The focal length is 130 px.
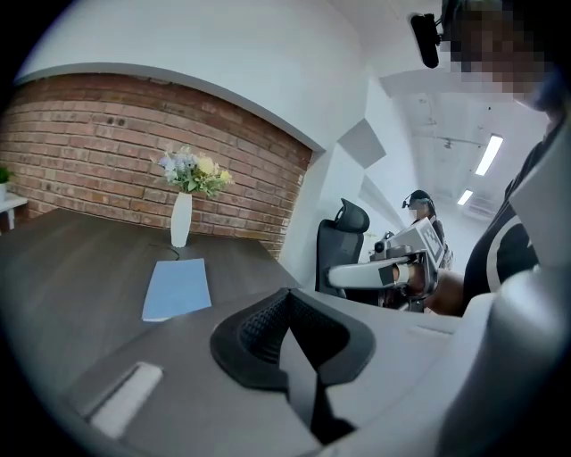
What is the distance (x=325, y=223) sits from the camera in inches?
24.88

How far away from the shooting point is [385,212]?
1887 mm

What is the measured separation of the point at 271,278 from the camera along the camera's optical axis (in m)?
0.482

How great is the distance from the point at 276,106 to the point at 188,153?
0.446 metres

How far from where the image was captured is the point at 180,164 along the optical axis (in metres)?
0.335

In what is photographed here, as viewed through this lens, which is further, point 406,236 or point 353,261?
point 353,261

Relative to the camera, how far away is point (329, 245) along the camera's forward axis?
2.162 feet

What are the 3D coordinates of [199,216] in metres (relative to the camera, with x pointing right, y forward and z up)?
(-0.441, 0.604, 0.047)

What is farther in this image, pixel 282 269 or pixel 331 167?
pixel 331 167

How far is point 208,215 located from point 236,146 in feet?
1.245

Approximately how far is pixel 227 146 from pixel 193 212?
0.366 meters

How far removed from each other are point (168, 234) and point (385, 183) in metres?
1.924

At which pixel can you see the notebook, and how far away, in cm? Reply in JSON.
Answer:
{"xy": [177, 287], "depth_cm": 26.1}

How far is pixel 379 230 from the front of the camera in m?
2.062

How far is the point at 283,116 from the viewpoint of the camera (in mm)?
538

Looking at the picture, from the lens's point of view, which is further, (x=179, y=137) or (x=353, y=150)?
(x=353, y=150)

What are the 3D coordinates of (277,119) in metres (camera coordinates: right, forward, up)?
(-0.046, 0.552, 0.519)

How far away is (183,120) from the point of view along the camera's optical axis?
421mm

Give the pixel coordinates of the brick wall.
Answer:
[107,151]
